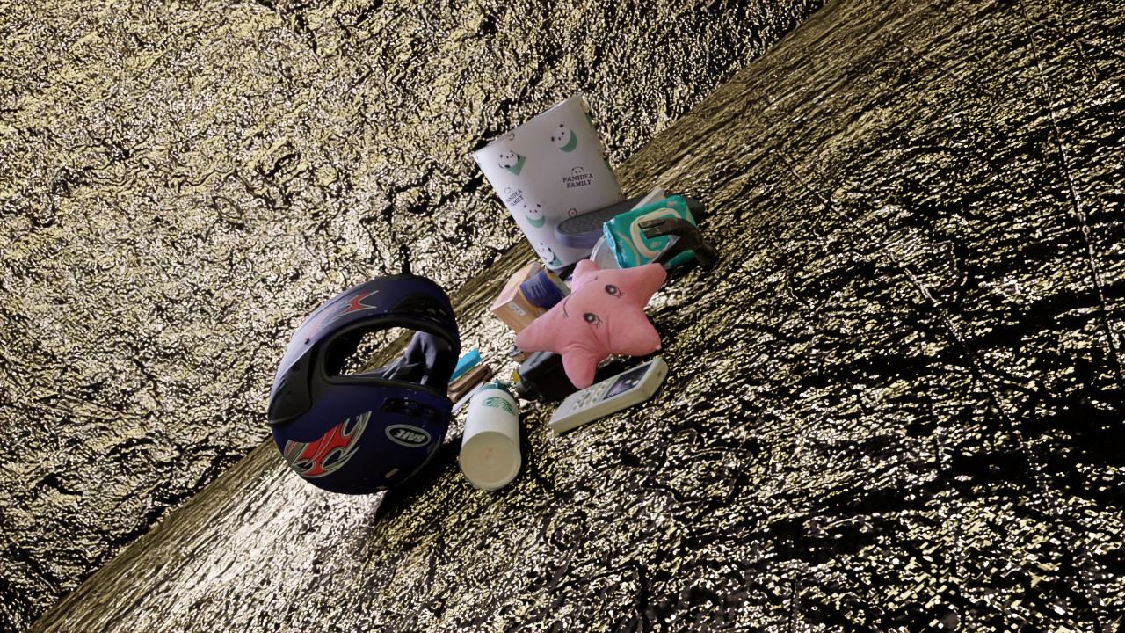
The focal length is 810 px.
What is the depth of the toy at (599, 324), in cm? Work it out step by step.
Edge pixels: (514, 339), (661, 339)
Real span across the line of sight ≈ 17.6 cm
Span in the image = 661 - 514 = 147 px
Depth = focal length · real span / span in the image = 810 · 17.6 / 147 = 97.0 cm
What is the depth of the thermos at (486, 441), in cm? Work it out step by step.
Edge pixels: (494, 379), (494, 490)
Real span across the line of sight ≈ 13.3 cm
Span in the image = 490 - 379 = 111 px
Depth = focal length · real span / span in the image = 810 · 13.3 / 111 = 97.1 cm
